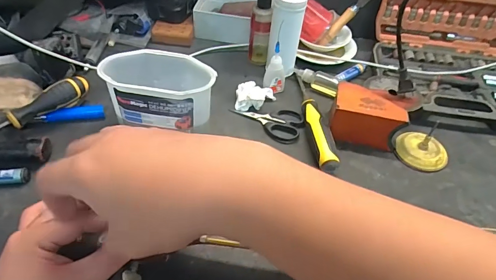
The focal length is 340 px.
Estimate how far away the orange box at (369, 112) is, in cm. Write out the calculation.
Edge pixels: (334, 101), (407, 123)
Real size across the view: about 11.0 cm
Size in pixels = sqrt((407 - 334)^2 + (123 - 101)^2) = 76 px
Distance from the camera = focal length * real size / size in pixels = 340 * 11.0 / 76 = 49.2 cm
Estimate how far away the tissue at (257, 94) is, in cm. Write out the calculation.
Edge pixels: (236, 99), (276, 99)
Real size across the view: about 6.3 cm
Size in pixels = 276 - 236 = 40 px
Distance from the camera = focal length * real size / size in pixels = 340 * 6.3 / 40 = 53.5 cm
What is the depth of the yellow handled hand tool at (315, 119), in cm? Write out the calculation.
Edge pixels: (296, 74), (329, 173)
Real size across the view: about 15.4 cm
Size in pixels = sqrt((329 - 296)^2 + (173 - 74)^2) = 104 px
Distance from the camera = focal length * real size / size in pixels = 340 * 15.4 / 104 = 50.3 cm
